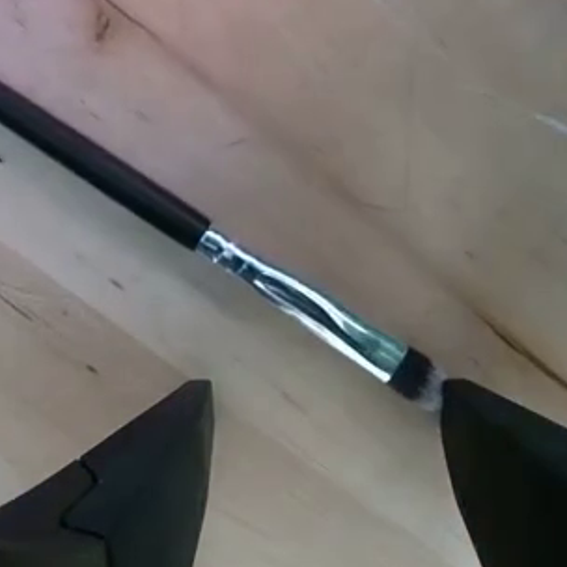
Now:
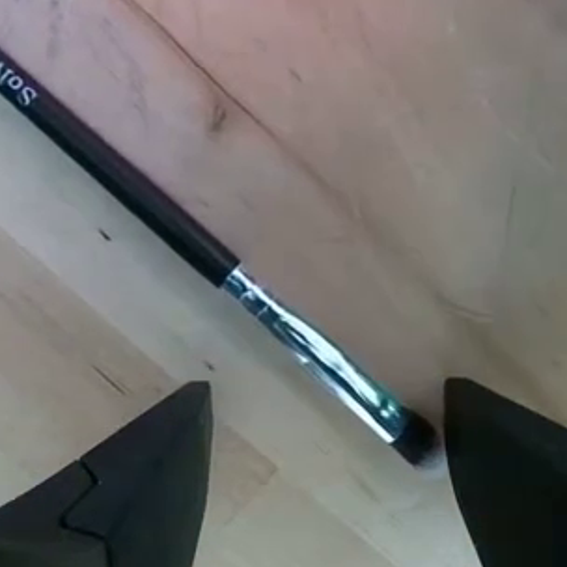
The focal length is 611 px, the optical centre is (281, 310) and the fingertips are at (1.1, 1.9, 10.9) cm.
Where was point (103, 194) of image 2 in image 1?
[12, 136]
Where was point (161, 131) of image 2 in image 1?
[46, 48]
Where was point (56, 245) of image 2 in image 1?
out of view
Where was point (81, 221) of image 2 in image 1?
out of view
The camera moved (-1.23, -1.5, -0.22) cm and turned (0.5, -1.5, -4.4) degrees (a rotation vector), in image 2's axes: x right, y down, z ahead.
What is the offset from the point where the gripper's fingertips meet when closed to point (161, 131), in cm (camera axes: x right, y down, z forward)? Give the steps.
Match in image 1: (46, 48)
Lens distortion: small
Corrected for the turn = (46, 48) rotated by (-0.5, 1.5, 4.4) degrees = (85, 40)
Disparity in y = 40 − 131 = -91 px
Pixels from centre = 40 − 310 = -270 px
Depth = (focal length × move down − pixels from centre × move ahead) ÷ disparity = (611 × (-1.5) − (-270) × (-0.22)) ÷ (-91) = (-916.5 − 59.4) ÷ (-91) = -975.9 ÷ (-91) = 10.7 cm
Right of the camera = (x − centre x) × depth ÷ focal length = (161 − 281) × 10.7 ÷ 611 = -2.1 cm
Down from the camera = (y − centre y) × depth ÷ focal length = (131 − 310) × 10.7 ÷ 611 = -3.1 cm
From the fingertips = (right, down, depth) − fingertips = (-2.1, -3.1, 10.7) − (1.1, 1.9, 10.9) = (-3.2, -5.0, -0.2) cm
Between the fingers? no
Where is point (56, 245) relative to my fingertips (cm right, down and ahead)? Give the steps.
Match in image 1: out of view, so can't triangulate
Depth ≈ 10.5 cm
Right of the camera = (x − centre x) × depth ÷ focal length = (56 − 281) × 10.5 ÷ 611 = -3.9 cm
Down from the camera = (y − centre y) × depth ÷ focal length = (245 − 310) × 10.5 ÷ 611 = -1.1 cm
From the fingertips = (right, down, depth) − fingertips = (-3.9, -1.1, 10.5) − (1.1, 1.9, 10.9) = (-5.0, -3.0, -0.4) cm
Between the fingers? no
